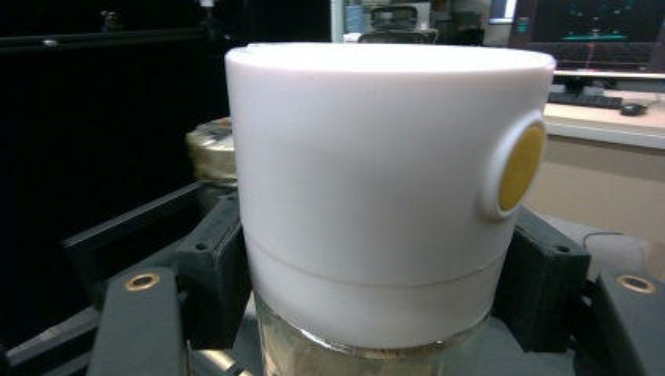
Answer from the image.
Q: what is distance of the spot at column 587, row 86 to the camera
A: 1.47 metres.
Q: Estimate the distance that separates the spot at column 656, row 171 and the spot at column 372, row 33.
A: Around 1.60 metres, point to point.
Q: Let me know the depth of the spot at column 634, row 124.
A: It's roughly 1.14 metres from the lens.
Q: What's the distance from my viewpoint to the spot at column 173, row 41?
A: It's about 1.20 metres away.
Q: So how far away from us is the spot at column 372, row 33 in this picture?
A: Around 2.15 metres.
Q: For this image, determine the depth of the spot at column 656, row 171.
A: Depth: 1.14 metres.
